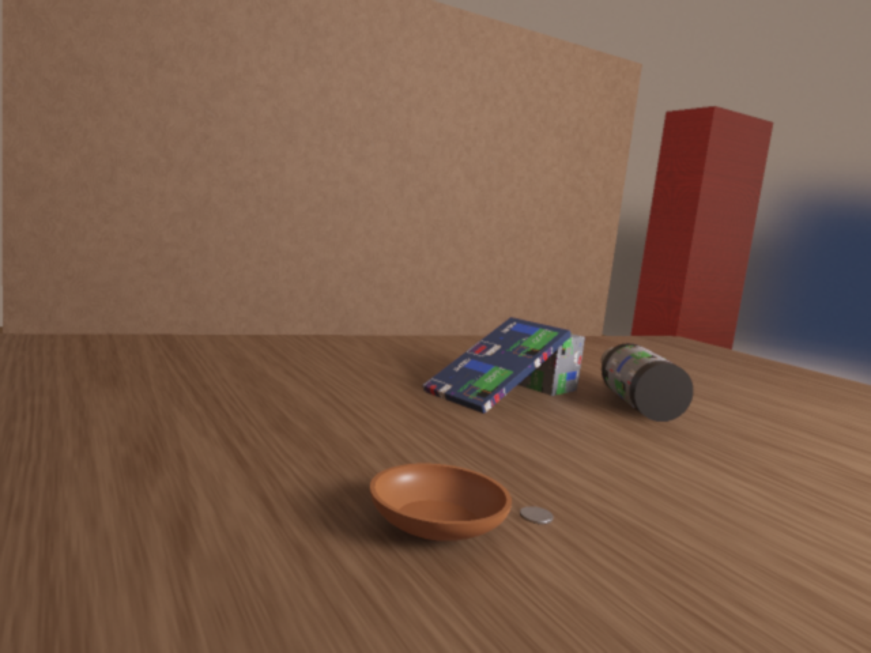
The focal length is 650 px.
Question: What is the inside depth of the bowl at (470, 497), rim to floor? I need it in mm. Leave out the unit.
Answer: 17

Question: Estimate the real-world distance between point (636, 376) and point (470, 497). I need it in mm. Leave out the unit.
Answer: 303

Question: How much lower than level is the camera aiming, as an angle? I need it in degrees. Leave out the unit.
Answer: 9

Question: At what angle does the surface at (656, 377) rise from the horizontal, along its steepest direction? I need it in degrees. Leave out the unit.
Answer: 90

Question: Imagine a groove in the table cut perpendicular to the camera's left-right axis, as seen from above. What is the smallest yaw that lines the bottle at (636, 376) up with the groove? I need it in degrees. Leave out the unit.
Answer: 5

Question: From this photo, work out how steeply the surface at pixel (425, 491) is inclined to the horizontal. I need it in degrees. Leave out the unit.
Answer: 35

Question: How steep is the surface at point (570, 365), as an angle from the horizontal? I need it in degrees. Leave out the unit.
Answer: 90

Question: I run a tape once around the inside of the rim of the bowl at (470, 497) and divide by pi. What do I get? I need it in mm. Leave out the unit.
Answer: 74

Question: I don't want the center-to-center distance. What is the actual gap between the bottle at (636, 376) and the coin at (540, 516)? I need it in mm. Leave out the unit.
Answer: 261

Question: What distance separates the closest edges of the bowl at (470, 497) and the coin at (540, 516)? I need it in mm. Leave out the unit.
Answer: 20

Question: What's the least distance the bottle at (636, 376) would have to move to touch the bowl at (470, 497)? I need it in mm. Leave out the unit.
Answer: 282

